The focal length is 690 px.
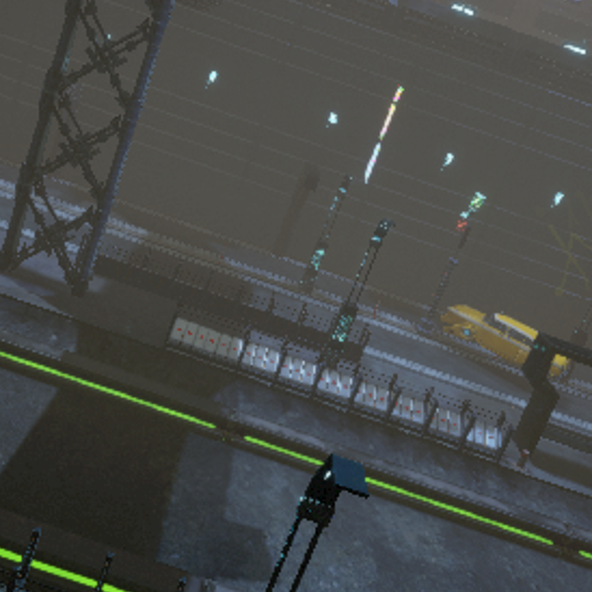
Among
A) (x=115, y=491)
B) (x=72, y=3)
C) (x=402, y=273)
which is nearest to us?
(x=115, y=491)

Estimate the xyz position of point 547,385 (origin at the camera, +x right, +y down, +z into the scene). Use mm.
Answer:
(7806, 2627, 22959)

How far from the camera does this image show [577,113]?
33042 millimetres

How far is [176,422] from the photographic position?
64.1 feet

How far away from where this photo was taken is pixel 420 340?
30709mm

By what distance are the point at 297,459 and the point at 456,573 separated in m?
4.82

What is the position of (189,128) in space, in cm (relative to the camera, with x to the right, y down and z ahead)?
(-533, -836, 3297)

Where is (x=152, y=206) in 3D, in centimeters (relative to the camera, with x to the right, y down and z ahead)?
(-740, -471, 3446)

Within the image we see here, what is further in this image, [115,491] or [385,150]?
[385,150]

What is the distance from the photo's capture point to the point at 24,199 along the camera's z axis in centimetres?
2096

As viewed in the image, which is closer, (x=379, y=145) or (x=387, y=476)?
(x=387, y=476)

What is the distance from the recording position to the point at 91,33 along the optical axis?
63.1 feet

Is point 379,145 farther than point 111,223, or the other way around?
point 379,145

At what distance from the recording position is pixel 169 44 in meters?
31.8

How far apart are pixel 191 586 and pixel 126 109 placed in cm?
1307

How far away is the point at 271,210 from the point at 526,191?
12.5 m

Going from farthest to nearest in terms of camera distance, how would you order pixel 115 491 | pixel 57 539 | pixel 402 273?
pixel 402 273 > pixel 115 491 > pixel 57 539

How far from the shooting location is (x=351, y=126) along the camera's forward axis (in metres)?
33.3

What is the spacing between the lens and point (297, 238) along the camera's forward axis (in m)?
35.1

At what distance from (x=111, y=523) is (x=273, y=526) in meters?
4.01

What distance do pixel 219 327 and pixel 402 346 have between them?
28.4 feet

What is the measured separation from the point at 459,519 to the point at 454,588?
2897 mm

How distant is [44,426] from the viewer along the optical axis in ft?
56.8
